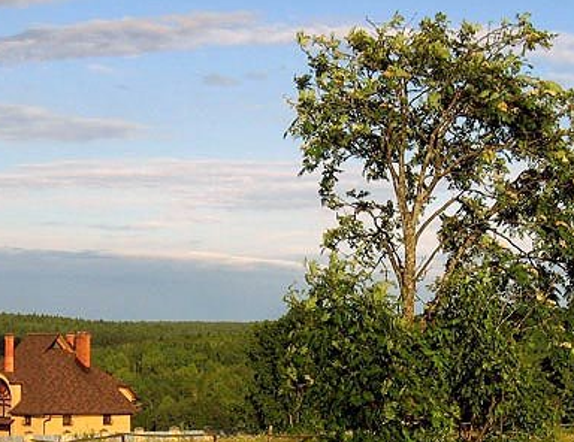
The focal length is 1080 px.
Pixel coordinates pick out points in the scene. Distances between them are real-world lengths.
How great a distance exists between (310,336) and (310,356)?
0.24 m

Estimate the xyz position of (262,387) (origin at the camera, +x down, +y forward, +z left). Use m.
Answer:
(8.37, 53.73, 1.24)

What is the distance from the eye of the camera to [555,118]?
2249cm

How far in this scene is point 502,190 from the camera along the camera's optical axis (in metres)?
22.1

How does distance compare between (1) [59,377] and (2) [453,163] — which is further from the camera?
(1) [59,377]

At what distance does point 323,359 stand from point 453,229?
1015cm

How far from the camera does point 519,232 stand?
22.5m

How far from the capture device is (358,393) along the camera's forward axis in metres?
12.5

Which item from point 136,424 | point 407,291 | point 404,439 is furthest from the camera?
point 136,424

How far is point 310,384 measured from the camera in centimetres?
1296

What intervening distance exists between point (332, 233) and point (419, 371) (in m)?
10.1

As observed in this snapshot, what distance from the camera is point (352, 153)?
22264mm

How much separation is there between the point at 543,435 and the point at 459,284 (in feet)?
6.95

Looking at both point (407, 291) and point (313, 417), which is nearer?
point (313, 417)

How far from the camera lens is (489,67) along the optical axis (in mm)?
21390

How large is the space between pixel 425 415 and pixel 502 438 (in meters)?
1.18

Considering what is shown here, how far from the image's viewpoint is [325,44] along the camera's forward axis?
2159 centimetres

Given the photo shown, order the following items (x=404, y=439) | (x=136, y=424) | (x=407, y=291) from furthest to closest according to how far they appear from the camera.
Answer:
(x=136, y=424) → (x=407, y=291) → (x=404, y=439)

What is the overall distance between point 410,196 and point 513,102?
2842mm

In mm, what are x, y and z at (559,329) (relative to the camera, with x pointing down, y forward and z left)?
(2032, 20041, -5129)

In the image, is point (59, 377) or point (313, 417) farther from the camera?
point (59, 377)

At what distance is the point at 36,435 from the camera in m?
57.4

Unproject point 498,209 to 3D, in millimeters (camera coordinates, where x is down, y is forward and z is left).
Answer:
(-231, 22316, -4387)
